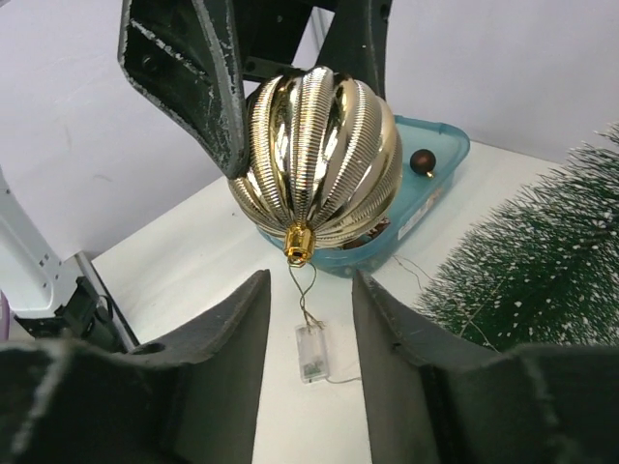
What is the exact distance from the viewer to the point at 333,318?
529 millimetres

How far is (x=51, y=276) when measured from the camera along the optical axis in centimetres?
45.0

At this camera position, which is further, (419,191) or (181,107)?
(419,191)

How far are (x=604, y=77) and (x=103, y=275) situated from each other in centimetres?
91.2

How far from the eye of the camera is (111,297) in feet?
2.22

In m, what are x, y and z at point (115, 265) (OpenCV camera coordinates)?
(-0.394, 0.060, 0.747)

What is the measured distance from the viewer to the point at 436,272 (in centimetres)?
54.5

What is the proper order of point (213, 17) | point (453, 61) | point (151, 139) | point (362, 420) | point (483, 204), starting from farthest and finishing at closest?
point (151, 139) > point (453, 61) > point (483, 204) > point (362, 420) > point (213, 17)

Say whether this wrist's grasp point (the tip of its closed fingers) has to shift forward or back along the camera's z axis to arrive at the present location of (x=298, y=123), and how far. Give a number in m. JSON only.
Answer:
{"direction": "back", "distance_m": 0.021}

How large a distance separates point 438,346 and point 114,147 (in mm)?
836

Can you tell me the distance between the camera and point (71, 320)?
1.566ft

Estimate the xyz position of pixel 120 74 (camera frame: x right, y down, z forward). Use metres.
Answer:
(-0.369, -0.306, 0.713)

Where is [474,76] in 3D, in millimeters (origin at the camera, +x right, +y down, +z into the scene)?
(300, -297, 701)

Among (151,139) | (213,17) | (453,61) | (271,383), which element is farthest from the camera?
(151,139)

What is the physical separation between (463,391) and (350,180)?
0.09 meters

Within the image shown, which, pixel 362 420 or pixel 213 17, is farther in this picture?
pixel 362 420

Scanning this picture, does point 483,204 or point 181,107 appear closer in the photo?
point 181,107

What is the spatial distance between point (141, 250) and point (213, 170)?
27.1 centimetres

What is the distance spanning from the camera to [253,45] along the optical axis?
0.21m

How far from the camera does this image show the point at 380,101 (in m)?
0.15

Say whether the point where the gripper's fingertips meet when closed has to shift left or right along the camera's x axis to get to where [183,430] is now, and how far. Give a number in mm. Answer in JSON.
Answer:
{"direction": "left", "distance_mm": 19}

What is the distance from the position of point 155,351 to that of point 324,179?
3.09 inches

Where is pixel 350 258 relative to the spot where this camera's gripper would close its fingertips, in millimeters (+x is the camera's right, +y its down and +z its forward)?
(50, 14, 354)

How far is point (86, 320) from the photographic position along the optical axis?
50.7 centimetres

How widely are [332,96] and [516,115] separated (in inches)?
26.78

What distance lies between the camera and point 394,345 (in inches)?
2.98

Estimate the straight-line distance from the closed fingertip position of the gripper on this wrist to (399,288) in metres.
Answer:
0.42
